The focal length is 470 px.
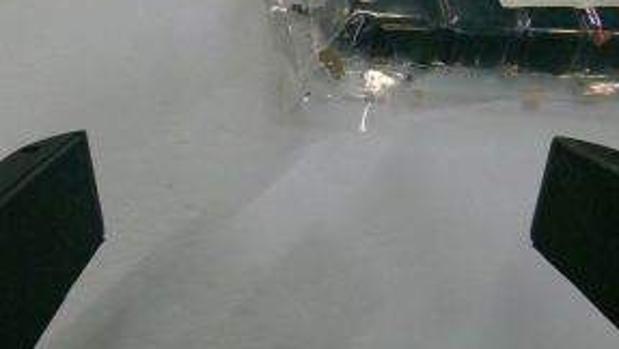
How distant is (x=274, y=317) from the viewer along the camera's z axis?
4.70 inches

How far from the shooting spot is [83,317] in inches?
4.40

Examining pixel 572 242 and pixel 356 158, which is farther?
pixel 356 158

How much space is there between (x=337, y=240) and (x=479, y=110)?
7.2cm

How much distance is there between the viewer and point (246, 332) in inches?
4.58

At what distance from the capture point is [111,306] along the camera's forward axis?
0.114m

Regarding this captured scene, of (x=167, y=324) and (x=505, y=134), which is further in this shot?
(x=505, y=134)

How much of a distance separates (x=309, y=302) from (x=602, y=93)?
5.35 inches

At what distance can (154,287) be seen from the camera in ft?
0.387

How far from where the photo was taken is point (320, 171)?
14.2 cm

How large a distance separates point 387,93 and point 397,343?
0.081 meters

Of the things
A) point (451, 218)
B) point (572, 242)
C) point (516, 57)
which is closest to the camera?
point (572, 242)

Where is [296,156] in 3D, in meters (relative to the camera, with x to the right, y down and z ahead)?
(-0.004, -0.006, 0.143)

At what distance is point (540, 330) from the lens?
0.129 metres

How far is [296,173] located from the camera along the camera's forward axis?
14.0 cm

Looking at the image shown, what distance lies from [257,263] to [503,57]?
0.108 metres

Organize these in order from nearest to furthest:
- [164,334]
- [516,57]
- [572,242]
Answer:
1. [572,242]
2. [164,334]
3. [516,57]

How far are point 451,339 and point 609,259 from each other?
54 millimetres

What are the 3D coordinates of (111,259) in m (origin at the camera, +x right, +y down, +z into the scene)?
(-0.052, 0.022, 0.119)

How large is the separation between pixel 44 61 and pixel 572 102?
182 mm

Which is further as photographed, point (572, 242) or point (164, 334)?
point (164, 334)

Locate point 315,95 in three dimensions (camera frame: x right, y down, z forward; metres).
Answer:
(0.002, -0.026, 0.155)

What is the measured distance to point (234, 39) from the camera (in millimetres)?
162
